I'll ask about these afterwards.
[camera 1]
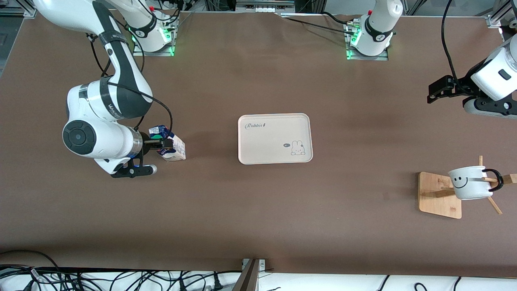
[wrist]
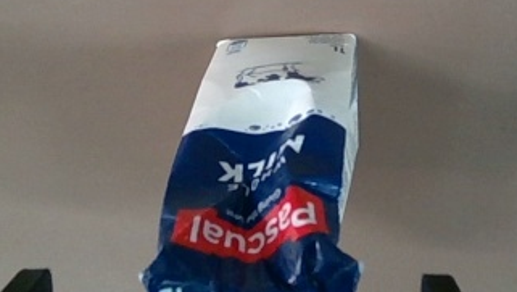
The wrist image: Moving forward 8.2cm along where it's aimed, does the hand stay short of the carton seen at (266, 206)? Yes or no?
No.
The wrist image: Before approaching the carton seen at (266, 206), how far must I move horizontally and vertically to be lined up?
Right 0.5cm; up 1.1cm.
